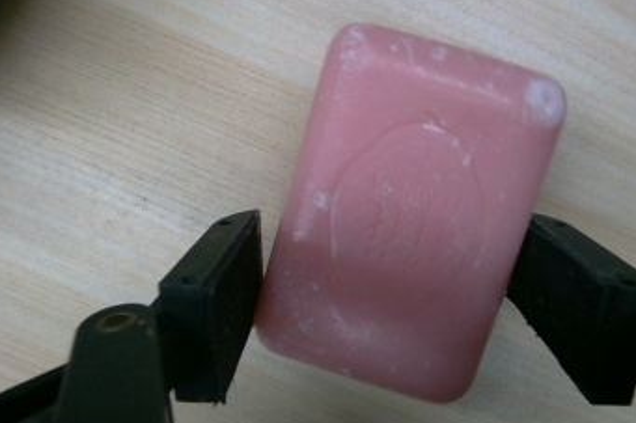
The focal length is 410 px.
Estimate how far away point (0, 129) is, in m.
0.117
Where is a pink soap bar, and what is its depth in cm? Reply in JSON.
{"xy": [437, 120], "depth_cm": 7.3}
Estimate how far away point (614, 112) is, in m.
0.108
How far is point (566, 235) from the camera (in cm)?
7.9
